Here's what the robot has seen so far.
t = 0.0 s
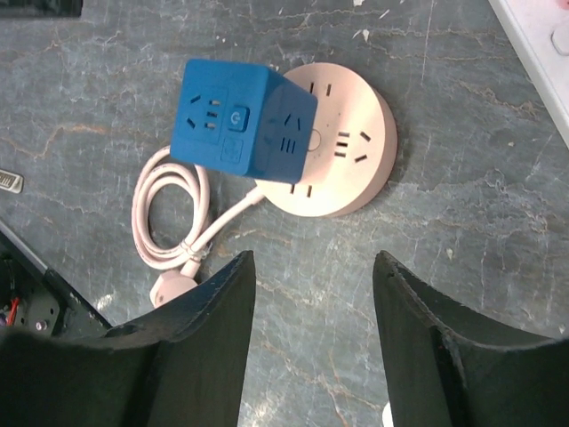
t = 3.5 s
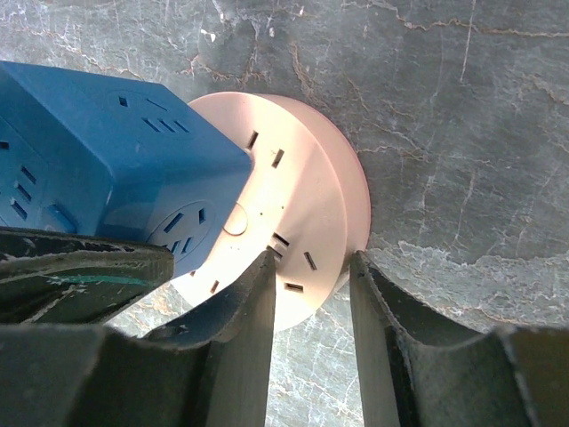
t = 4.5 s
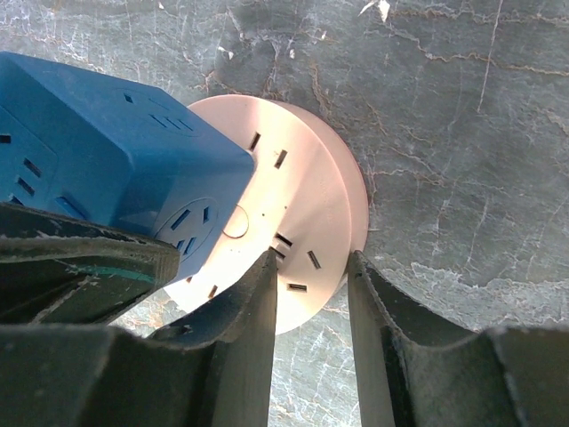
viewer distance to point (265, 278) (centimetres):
11.6
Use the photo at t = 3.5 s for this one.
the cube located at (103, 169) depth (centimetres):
10.1
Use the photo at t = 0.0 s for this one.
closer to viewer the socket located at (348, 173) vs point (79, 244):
socket located at (348, 173)
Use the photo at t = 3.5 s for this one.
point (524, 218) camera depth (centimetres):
13.2
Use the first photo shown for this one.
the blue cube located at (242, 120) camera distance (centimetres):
20.3
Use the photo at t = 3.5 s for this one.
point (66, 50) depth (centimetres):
23.0
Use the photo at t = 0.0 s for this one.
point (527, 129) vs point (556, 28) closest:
point (556, 28)
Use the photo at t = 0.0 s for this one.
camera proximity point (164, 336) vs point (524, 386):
point (524, 386)
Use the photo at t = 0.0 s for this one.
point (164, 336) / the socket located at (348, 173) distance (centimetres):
18.2
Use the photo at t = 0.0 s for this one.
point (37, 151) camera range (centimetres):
45.8
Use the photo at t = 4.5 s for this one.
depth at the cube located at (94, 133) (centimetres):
10.1
